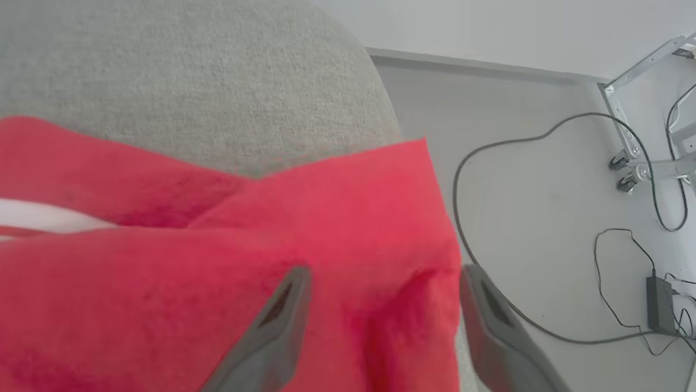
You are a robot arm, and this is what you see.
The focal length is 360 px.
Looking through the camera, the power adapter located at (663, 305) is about 0.731 meters away.
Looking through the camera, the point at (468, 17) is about 0.628 meters away.
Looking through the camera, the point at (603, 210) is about 0.777 meters away.
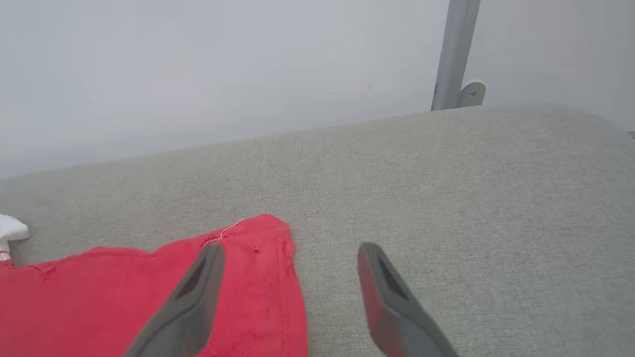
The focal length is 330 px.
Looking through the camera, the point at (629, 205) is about 0.295 meters away.
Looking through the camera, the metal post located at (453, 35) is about 0.559 meters away.
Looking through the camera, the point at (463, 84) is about 0.633 meters away.
